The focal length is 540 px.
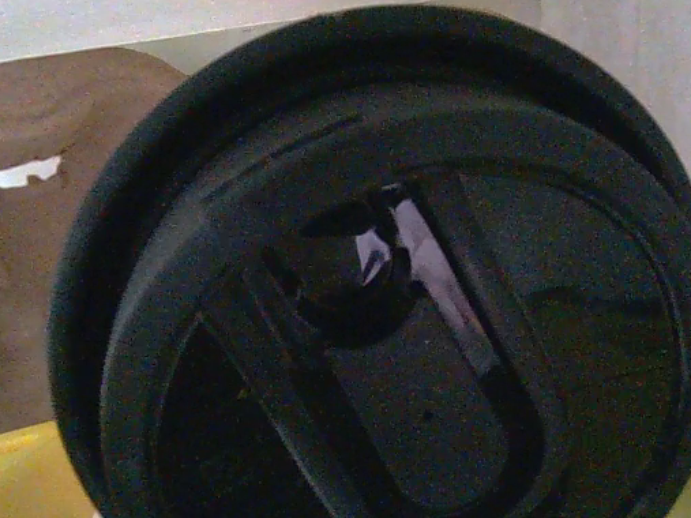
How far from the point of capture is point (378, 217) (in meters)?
0.066

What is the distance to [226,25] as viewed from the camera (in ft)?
0.561

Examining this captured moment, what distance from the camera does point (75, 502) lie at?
0.089 m

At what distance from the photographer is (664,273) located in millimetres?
71

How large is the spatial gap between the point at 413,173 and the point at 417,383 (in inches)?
1.08

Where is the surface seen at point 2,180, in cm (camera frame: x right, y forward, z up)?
(-10.4, 16.4, 2.4)

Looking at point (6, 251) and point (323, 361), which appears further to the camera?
point (6, 251)

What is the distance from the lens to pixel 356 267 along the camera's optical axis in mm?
67

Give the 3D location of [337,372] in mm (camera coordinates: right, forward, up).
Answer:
(-1, 69, -15)

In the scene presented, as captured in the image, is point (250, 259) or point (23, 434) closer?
point (250, 259)

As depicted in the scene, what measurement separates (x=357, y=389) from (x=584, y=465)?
0.119 ft

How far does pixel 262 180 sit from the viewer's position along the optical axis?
6.3 centimetres

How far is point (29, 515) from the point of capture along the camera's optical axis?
77mm

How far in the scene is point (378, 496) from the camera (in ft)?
0.236

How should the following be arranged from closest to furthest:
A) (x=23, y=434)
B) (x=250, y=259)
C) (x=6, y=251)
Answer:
(x=250, y=259)
(x=23, y=434)
(x=6, y=251)

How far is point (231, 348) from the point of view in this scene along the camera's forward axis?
6.7cm

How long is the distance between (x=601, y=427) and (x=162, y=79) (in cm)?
13.9

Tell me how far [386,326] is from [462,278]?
0.038ft

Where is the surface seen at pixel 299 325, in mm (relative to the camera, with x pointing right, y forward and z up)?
(-6, 68, -8)

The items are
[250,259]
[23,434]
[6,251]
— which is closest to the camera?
[250,259]

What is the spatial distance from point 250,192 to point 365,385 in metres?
0.029
